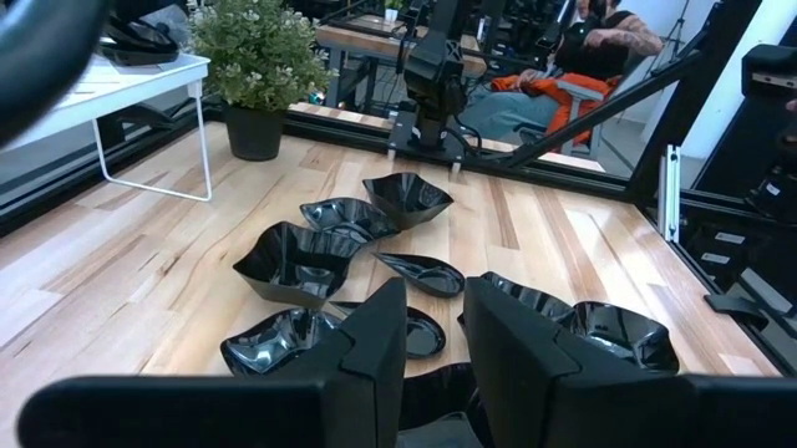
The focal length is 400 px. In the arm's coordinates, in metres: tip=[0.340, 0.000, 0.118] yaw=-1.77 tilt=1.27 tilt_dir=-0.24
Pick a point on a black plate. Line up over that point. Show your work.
Black plate: at (430, 274)
Where the gripper would land: below the image
Offset right in the image ≈ 0.041 m
Offset up in the image ≈ 0.215 m
Image right, in the arm's axes = (cos(yaw), sin(yaw)) = (cos(-1.77), sin(-1.77)) = (-0.198, -0.980)
Image up, in the arm's axes = (-sin(yaw), cos(yaw)) = (0.980, -0.198)
Move = offset right × image right + offset up × image up = 0.041 × (-0.198, -0.980) + 0.215 × (0.980, -0.198) = (0.203, -0.083) m
New position = tip + move = (0.340, 0.000) + (0.203, -0.083) = (0.543, -0.083) m
Length of the move = √(0.203² + (-0.083)²) = 0.219 m
Lined up before moving (within 0.02 m)? 0.219 ≥ 0.02, so no
